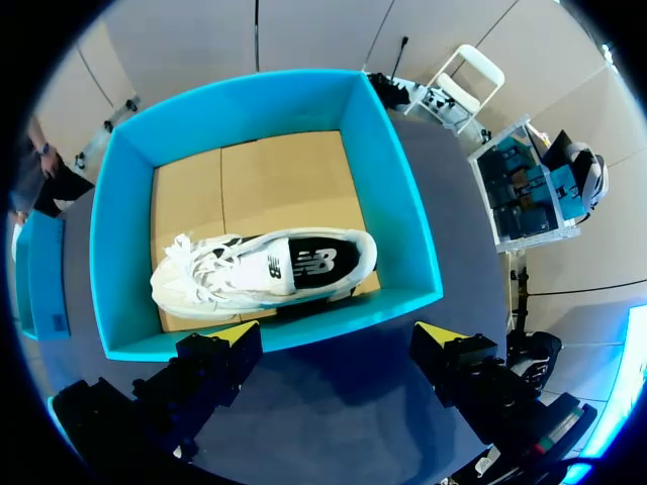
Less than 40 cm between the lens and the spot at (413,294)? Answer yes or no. yes
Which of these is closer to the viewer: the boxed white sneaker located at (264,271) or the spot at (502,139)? the boxed white sneaker located at (264,271)
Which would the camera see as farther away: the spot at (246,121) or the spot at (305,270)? the spot at (246,121)
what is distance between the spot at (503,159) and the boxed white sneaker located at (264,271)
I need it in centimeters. approximately 165.3 cm
